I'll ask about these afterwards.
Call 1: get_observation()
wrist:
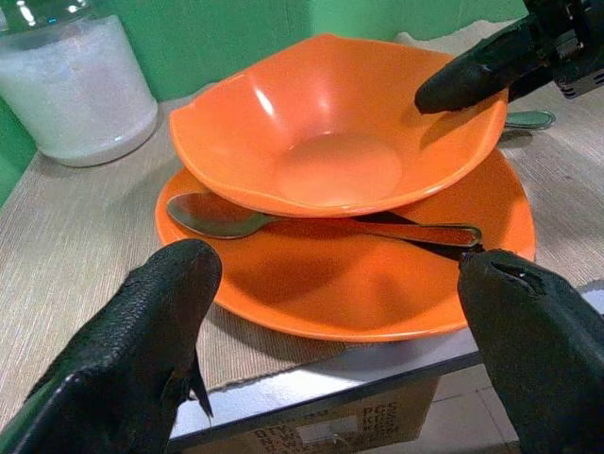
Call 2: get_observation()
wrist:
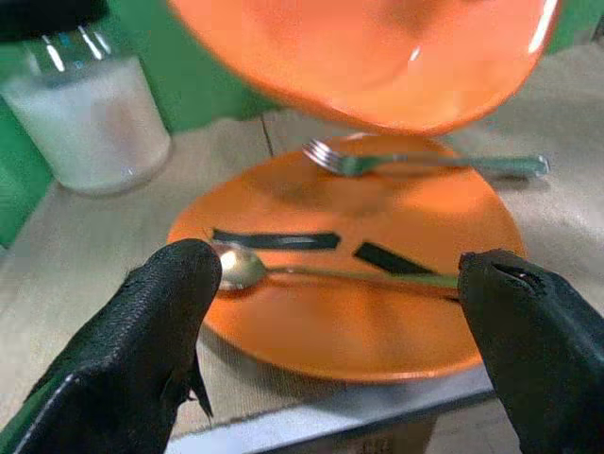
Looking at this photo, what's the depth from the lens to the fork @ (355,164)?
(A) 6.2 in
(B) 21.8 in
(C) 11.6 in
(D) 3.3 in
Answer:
C
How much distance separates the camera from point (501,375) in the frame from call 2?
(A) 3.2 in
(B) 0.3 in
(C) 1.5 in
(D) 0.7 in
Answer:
A
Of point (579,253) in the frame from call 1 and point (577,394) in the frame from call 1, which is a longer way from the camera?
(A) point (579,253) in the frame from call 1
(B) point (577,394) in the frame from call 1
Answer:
A
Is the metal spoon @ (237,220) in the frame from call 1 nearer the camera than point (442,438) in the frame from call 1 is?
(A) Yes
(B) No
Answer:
A
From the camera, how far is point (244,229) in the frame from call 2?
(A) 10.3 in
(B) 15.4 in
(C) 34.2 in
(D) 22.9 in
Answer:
A
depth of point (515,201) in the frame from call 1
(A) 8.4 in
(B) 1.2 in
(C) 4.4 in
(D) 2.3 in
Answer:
A
